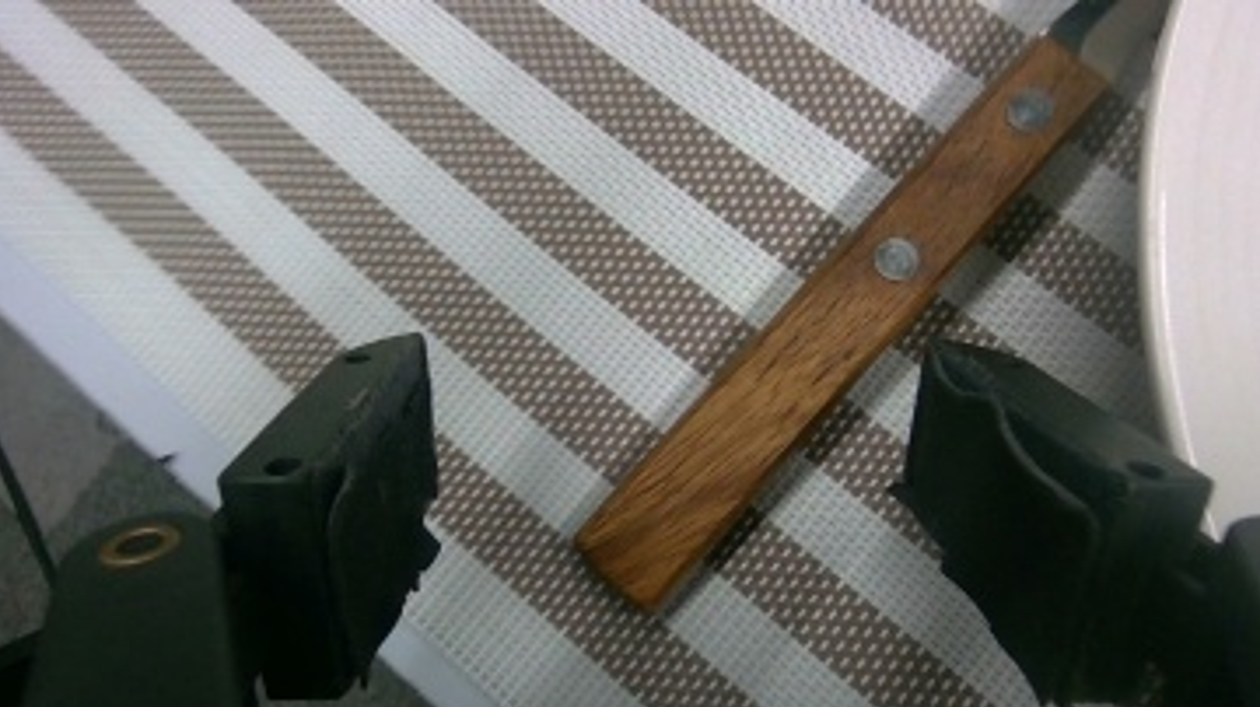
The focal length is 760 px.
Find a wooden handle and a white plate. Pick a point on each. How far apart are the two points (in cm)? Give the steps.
Wooden handle: pixel (677, 502), depth ~ 10.2 cm
White plate: pixel (1251, 190), depth ~ 9.0 cm
Offset across the image ~ 7.7 cm
Depth offset = 10.2 - 9.0 = 1.2 cm
Total distance = sqrt(offset across the image**2 + depth offset**2) = sqrt(7.7**2 + 1.2**2) = 7.8 cm
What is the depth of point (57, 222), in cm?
13.8
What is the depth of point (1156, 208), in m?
0.086
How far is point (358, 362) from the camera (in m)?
0.091
